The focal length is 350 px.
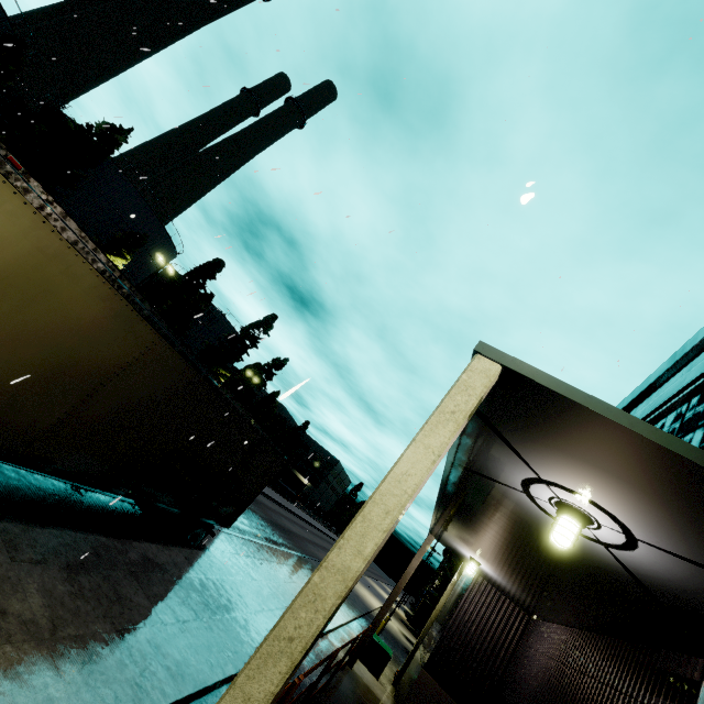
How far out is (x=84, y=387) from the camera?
5.31 metres

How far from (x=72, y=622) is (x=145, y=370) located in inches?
140

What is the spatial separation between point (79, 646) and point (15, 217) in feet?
17.3

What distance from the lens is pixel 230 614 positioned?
335 inches

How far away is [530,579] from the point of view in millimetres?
7906

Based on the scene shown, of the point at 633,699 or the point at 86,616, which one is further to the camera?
the point at 633,699

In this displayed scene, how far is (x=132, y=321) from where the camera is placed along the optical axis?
17.7 ft

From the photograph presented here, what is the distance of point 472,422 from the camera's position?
4258 mm

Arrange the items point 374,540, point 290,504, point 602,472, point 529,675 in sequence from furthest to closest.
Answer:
point 290,504
point 529,675
point 602,472
point 374,540

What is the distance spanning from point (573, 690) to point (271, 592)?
9122mm

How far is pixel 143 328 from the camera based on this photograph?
5582 millimetres

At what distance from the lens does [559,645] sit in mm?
8773

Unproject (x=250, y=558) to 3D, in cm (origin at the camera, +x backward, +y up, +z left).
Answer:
(-1386, -812, 401)

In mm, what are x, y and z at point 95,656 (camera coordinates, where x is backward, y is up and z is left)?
(-4559, -3939, 3326)

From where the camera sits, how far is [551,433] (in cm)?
332

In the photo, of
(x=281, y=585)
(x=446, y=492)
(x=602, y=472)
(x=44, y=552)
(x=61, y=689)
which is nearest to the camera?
(x=602, y=472)

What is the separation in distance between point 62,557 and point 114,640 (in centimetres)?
162

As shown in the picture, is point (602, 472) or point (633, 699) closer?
point (602, 472)

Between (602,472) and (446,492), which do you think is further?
(446,492)

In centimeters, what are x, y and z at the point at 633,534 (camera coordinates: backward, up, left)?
(-364, -188, -291)

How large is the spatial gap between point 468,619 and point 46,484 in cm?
1279

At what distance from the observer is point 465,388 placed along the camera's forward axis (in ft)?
9.90

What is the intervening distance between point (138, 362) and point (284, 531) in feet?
91.6
